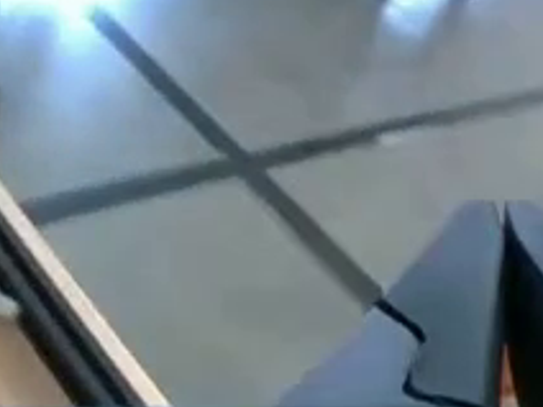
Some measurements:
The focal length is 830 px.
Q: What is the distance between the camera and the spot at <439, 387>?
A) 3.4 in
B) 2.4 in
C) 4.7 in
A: B)
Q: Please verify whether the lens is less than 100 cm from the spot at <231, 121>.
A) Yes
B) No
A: B)
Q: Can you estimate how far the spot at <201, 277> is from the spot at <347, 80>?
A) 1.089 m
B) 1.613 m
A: A)
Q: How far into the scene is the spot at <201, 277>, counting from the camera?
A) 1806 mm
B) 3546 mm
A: A)
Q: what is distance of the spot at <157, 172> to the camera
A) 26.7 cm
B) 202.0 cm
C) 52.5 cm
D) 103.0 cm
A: B)
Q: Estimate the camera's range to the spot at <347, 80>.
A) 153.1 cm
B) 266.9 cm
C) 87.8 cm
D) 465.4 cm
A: B)
